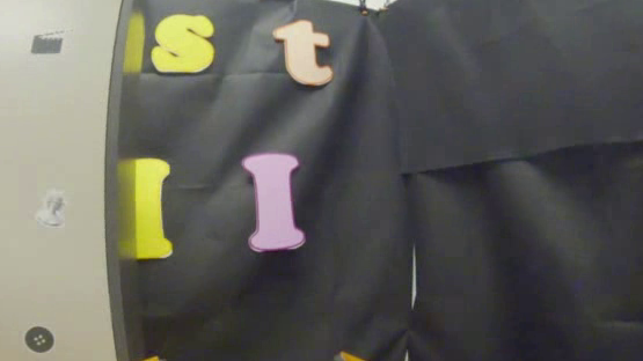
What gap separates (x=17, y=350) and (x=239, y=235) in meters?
0.871

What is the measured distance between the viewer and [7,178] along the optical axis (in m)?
0.402

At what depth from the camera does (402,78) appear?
1460 millimetres

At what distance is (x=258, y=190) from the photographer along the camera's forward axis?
1268 millimetres

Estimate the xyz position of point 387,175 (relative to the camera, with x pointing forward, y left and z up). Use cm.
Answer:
(145.0, -26.3, 2.6)

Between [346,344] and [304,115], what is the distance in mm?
1010

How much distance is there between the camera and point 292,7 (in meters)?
1.457

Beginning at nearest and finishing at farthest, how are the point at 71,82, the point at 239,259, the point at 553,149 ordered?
the point at 71,82
the point at 553,149
the point at 239,259

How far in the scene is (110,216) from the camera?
1.629 feet

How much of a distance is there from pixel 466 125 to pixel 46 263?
1.215m

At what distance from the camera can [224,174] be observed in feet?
4.059

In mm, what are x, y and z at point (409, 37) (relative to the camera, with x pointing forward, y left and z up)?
(1389, -384, 662)

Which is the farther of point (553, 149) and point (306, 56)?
point (306, 56)

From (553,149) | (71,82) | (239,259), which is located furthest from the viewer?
(239,259)

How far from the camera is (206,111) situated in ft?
4.113

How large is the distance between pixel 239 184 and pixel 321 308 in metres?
0.597

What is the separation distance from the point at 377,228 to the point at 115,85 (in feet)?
3.625

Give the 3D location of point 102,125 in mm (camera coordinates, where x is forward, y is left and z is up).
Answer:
(501, 336, 108)

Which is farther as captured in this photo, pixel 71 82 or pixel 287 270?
pixel 287 270

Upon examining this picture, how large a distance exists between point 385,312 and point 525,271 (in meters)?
0.639

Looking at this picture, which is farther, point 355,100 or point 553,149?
point 355,100

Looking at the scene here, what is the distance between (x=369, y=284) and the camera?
1360 mm

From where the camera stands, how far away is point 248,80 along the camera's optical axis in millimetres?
1324
